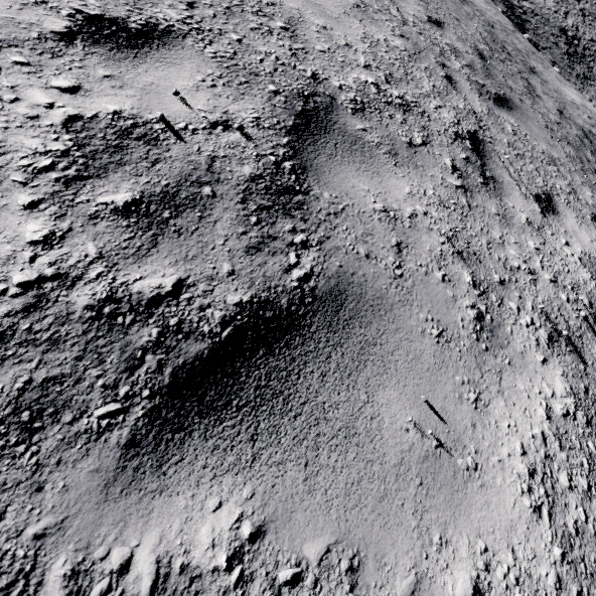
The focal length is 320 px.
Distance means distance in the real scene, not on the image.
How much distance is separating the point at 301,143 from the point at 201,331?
1412mm

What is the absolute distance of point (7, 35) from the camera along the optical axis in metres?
1.51

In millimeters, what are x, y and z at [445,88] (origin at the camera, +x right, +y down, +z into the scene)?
(1791, -2545, 3877)

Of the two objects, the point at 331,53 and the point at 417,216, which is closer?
the point at 417,216

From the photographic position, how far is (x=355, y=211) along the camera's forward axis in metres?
1.95

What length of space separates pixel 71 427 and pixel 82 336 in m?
0.28

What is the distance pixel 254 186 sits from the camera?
1.68m

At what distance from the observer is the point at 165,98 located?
1730 mm

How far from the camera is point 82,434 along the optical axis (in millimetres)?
947

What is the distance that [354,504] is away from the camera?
1.15 metres

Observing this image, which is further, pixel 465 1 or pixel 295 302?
pixel 465 1

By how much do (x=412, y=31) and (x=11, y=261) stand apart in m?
5.52

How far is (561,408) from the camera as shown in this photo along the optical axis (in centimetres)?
188

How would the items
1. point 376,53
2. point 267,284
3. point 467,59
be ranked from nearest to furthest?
point 267,284
point 376,53
point 467,59

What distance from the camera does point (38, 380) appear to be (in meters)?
0.97

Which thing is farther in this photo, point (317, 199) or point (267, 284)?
point (317, 199)

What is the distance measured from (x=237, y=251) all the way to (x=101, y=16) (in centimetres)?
163

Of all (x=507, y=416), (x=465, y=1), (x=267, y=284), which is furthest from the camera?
(x=465, y=1)

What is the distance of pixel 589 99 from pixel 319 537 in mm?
53318

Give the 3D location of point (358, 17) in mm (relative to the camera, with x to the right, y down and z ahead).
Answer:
(699, -3204, 3685)

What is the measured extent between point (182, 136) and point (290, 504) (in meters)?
1.71

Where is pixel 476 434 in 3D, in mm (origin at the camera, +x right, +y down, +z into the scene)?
(871, 664, 1543)

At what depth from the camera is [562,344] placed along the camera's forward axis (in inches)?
87.6
